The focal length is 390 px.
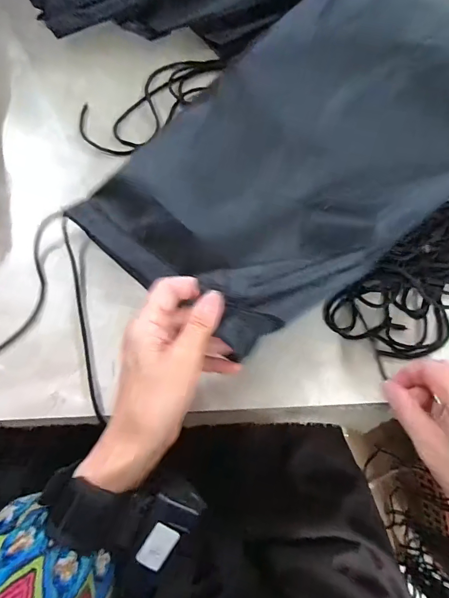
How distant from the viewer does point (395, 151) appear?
31.7 cm

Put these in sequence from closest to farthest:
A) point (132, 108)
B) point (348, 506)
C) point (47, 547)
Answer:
1. point (47, 547)
2. point (132, 108)
3. point (348, 506)

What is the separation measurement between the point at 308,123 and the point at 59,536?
0.356 metres

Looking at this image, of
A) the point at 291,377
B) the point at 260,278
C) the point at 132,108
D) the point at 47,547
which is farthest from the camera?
the point at 132,108

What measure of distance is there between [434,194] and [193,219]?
211mm

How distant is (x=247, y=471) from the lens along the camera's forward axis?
19.30 inches

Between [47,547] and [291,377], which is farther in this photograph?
[291,377]

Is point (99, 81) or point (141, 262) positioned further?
point (99, 81)

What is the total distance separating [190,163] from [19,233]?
0.627ft

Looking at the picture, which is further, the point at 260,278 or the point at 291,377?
the point at 291,377

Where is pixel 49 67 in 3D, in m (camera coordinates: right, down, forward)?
(-0.205, -0.274, 0.460)

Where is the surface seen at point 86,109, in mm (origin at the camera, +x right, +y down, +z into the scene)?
(-155, -216, 441)

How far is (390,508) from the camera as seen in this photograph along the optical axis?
0.915 metres

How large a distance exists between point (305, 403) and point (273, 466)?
20.4cm

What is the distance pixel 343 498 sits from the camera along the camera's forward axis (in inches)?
19.03

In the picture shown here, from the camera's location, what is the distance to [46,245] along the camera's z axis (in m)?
0.393

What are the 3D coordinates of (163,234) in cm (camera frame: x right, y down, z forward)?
(-5.6, -6.1, 36.4)

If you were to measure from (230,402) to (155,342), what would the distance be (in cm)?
10.3

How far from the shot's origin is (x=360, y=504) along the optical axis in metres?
0.484

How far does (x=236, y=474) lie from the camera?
1.604 ft

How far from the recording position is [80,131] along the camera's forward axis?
1.427ft

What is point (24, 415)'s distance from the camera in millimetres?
360

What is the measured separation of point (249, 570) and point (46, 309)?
1.120 ft
